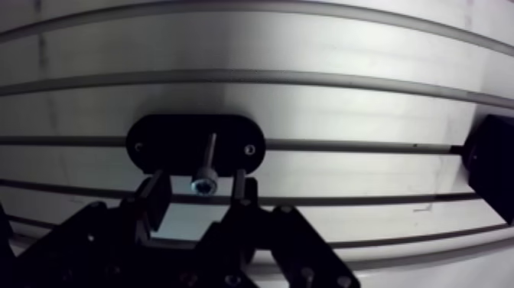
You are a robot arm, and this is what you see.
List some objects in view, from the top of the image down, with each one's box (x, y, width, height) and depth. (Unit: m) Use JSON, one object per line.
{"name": "black oval plate", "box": [125, 115, 140, 62], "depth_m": 0.205}
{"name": "metal socket head bolt", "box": [244, 144, 12, 11], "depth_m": 0.208}
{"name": "metal socket head bolt", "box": [191, 167, 27, 29], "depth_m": 0.167}

